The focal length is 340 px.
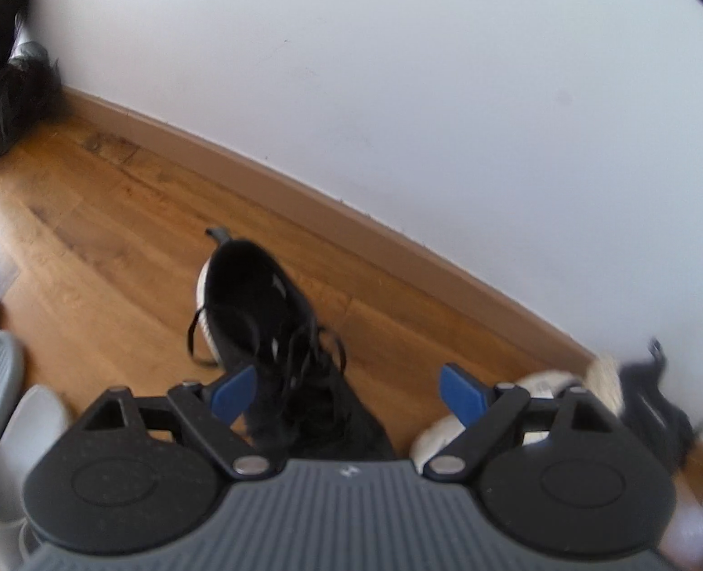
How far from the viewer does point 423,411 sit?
280mm

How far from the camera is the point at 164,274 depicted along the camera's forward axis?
0.28 metres

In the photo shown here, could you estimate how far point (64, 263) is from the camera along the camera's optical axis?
247 mm

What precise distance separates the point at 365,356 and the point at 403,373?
39mm

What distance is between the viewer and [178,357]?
24.9cm

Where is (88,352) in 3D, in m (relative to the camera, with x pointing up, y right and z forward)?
(-0.058, -0.231, 0.223)

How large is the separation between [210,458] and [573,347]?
0.39 metres

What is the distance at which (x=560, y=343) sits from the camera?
1.058 feet

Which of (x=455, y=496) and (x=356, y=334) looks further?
(x=356, y=334)

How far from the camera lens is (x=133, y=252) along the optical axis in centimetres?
27.6

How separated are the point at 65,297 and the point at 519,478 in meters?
0.36

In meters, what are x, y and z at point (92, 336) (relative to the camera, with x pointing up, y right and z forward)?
(-0.045, -0.230, 0.230)

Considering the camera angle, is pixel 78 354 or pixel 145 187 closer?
pixel 78 354

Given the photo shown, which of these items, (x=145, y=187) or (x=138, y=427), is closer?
(x=138, y=427)

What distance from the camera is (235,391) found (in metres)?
0.11

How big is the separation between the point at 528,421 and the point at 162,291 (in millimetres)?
293

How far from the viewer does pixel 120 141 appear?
0.33 meters
